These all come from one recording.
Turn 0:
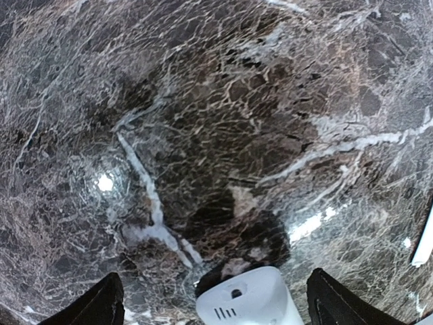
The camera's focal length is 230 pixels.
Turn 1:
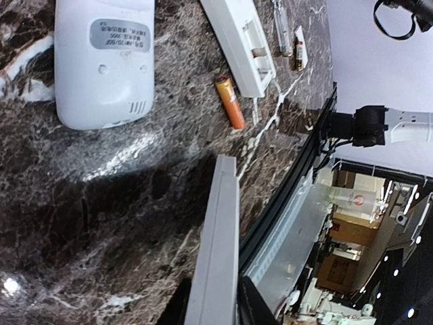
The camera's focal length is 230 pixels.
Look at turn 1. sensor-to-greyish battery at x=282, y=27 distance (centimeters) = 22.0
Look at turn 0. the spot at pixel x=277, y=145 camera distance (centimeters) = 10.0
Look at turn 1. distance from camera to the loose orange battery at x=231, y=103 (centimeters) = 16.2
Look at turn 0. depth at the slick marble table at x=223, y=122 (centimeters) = 9.7
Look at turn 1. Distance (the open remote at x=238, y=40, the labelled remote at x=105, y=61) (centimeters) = 9.7
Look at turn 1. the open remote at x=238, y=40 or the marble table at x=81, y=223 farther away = open remote
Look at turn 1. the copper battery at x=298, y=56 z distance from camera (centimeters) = 27.8
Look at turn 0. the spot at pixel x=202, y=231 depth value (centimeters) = 10.2
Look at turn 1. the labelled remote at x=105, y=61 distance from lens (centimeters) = 7.2
